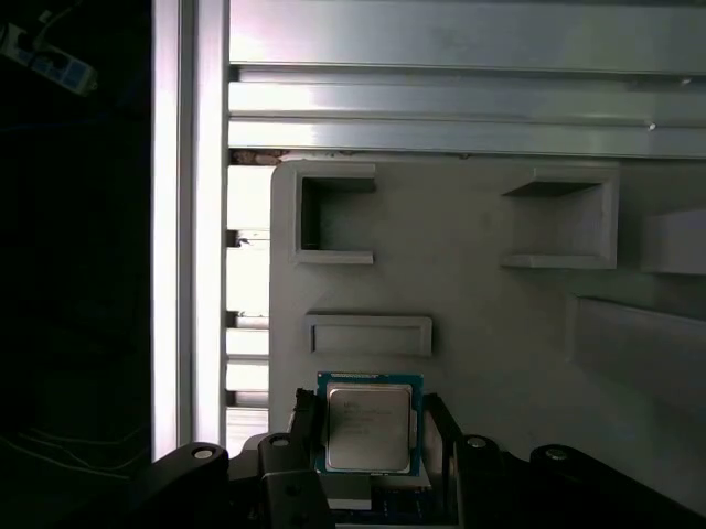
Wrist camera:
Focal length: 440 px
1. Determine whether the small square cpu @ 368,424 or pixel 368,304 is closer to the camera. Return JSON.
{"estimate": "small square cpu @ 368,424"}
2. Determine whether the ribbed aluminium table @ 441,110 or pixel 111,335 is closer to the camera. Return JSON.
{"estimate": "ribbed aluminium table @ 441,110"}
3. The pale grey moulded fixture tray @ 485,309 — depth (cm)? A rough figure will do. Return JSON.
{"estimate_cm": 21}
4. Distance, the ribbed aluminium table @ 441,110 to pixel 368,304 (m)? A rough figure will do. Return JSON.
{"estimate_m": 0.10}
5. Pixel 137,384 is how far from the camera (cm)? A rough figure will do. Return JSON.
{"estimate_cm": 107}
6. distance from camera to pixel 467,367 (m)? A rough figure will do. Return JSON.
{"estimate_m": 0.21}
